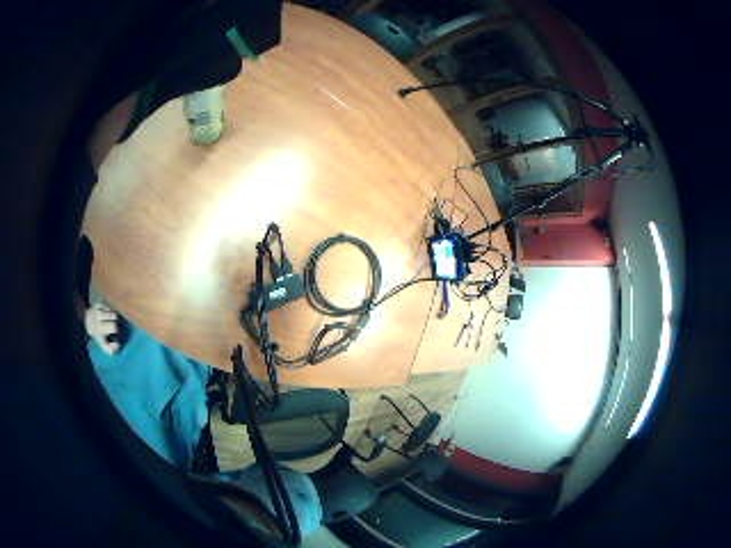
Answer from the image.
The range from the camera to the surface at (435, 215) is 461 mm.
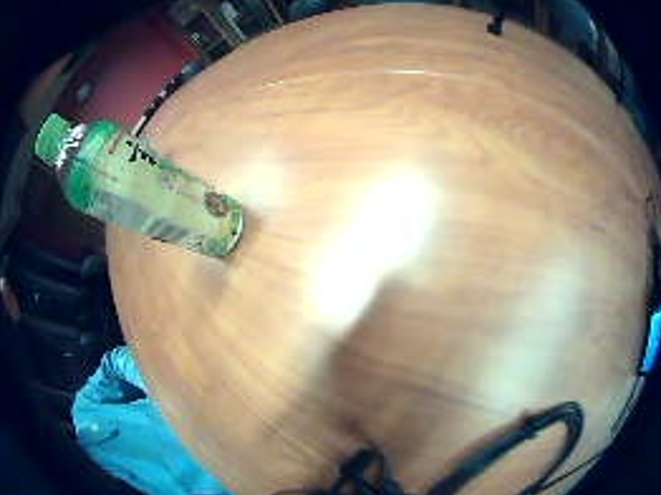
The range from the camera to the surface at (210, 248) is 155 mm.
